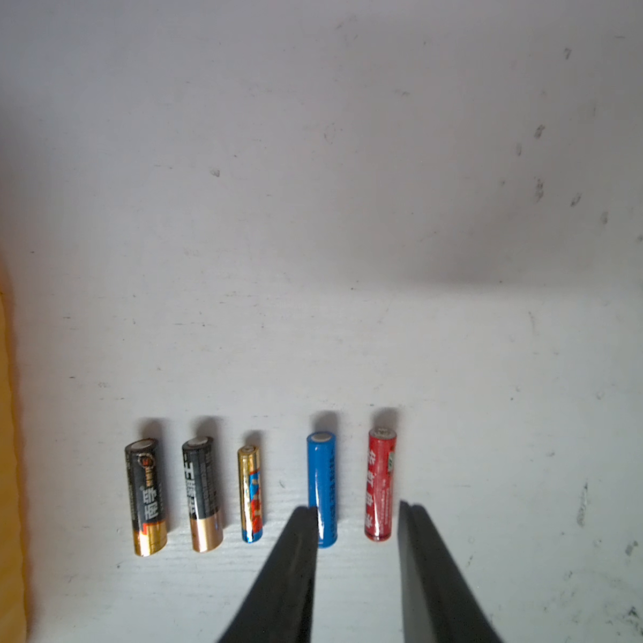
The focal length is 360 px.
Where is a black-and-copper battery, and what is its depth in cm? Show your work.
Location: (141, 451)
Endpoints: (141, 440), (152, 553)
Size in the image = √((152 − 141)² + (553 − 440)²) = 114 px
Real size ≈ 5.1 cm
Distance = focal length × real size / size in the image = 360 × 5.1 / 114 = 16.1 cm
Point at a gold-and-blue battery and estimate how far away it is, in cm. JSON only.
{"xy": [248, 456], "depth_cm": 16.8}
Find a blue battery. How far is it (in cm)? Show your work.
Location: (320, 440)
Endpoints: (321, 431), (323, 547)
Size in the image = √((323 − 321)² + (547 − 431)²) = 116 px
Real size ≈ 5.1 cm
Distance = focal length × real size / size in the image = 360 × 5.1 / 116 = 15.8 cm
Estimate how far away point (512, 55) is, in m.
0.161
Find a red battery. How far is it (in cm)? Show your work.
Location: (380, 436)
Endpoints: (377, 541), (383, 427)
Size in the image = √((383 − 377)² + (541 − 427)²) = 114 px
Real size ≈ 5.0 cm
Distance = focal length × real size / size in the image = 360 × 5.0 / 114 = 15.8 cm
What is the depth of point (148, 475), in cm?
16.6
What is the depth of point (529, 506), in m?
0.180
